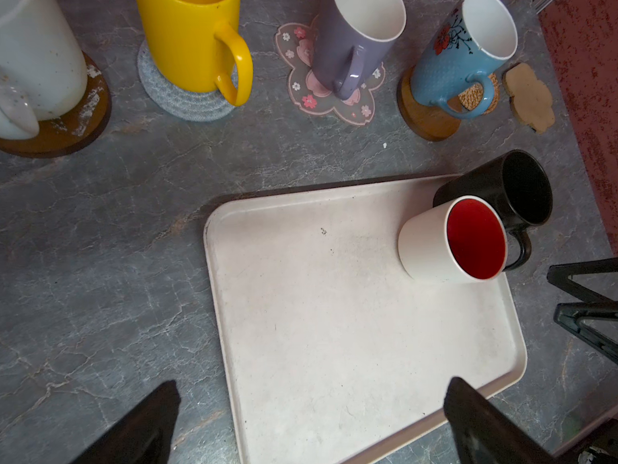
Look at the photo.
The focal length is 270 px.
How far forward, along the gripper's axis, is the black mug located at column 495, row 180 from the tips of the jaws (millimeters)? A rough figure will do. 223 millimetres
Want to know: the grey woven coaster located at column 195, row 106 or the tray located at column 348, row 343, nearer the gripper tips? The tray
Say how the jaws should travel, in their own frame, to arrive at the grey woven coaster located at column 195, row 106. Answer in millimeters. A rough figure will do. Left: 121 millimetres, up: 76 millimetres, forward: 250 millimetres
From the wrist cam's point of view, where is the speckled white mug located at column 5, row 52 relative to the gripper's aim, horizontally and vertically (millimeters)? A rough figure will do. Left: 187 millimetres, up: 109 millimetres
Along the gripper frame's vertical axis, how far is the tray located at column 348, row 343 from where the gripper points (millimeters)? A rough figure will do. Down: 142 millimetres
